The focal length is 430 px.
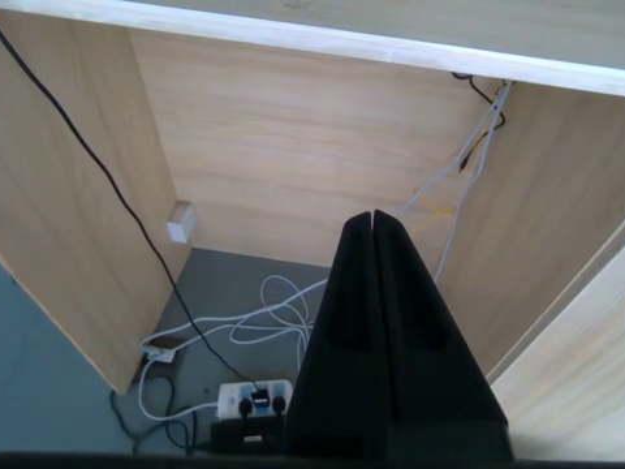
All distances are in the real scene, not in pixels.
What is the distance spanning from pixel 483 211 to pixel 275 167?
462 millimetres

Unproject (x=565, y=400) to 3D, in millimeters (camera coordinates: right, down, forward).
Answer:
(406, 265, 664)

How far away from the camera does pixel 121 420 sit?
3.283 feet

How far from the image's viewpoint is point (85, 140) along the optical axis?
74.3cm

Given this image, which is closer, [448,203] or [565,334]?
[565,334]

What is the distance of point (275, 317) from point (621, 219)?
2.866 feet

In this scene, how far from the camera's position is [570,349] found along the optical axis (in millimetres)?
537

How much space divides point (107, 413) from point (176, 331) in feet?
0.740

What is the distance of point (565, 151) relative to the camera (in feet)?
1.723

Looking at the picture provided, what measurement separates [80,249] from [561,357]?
772 millimetres

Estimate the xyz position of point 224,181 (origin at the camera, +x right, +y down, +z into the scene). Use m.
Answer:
(-0.201, -0.124, 1.058)

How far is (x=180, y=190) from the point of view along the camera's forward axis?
1105mm

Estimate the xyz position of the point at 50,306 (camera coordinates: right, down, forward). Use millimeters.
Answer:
(-418, 117, 737)

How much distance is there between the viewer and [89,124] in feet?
2.459

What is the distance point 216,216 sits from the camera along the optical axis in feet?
3.801

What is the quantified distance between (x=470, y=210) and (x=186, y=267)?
764 mm

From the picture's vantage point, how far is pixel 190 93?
35.16 inches

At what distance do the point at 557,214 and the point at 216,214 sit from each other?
831mm

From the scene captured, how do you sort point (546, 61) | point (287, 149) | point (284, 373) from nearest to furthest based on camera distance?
point (546, 61), point (287, 149), point (284, 373)

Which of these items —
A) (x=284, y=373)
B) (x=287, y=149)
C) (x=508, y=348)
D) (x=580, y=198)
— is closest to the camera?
(x=580, y=198)

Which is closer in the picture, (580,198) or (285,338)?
(580,198)

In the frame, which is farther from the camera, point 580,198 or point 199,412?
point 199,412

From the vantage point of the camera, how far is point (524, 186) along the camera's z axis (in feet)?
2.083
